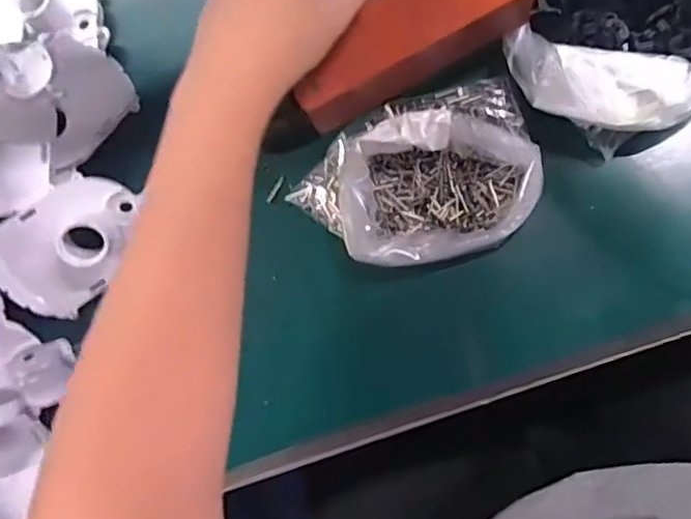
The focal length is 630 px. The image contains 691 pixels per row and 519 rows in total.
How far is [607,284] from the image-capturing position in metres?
0.393

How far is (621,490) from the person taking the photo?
34.8 cm

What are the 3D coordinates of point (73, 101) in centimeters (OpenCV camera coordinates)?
(-16.9, -10.3, 41.1)

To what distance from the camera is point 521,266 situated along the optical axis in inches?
16.13

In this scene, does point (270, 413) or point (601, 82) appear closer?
point (601, 82)

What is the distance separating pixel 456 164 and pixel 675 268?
0.155 metres

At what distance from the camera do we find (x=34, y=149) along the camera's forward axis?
393 mm

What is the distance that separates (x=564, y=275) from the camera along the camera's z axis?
15.84 inches

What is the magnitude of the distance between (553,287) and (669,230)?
0.273 feet

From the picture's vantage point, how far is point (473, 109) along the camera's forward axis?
381mm

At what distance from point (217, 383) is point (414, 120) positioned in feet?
0.596

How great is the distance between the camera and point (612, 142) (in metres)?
0.364

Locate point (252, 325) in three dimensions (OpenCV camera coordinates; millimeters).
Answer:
(-55, 38, 405)

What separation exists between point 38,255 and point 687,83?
1.309 feet

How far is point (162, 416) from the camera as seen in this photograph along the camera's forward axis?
0.935 ft

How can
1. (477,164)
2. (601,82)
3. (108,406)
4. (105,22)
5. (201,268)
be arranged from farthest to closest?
(105,22)
(477,164)
(601,82)
(201,268)
(108,406)

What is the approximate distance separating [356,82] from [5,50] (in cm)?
20.6

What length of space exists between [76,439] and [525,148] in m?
0.267

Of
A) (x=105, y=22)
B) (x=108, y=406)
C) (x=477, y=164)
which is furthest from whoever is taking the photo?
(x=105, y=22)

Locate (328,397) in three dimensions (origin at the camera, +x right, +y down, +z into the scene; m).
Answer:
(-0.007, 0.082, 0.406)

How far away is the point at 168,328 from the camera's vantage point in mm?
291

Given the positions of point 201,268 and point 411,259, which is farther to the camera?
point 411,259

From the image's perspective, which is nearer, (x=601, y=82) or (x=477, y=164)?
(x=601, y=82)
